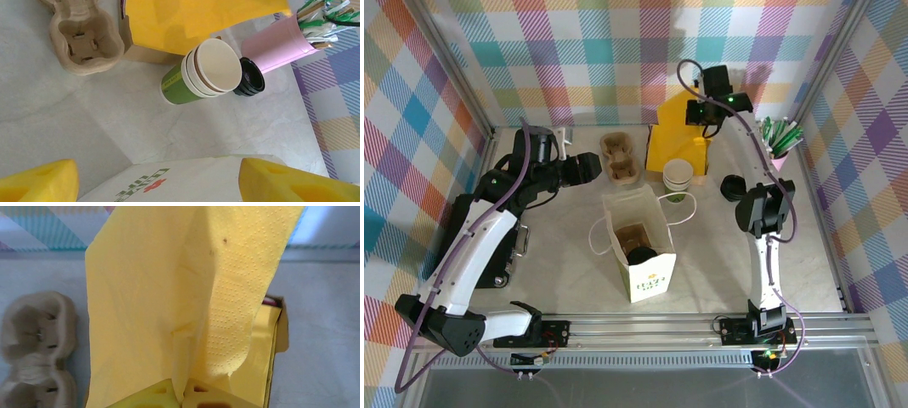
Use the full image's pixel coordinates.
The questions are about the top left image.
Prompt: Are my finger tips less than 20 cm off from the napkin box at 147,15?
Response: No

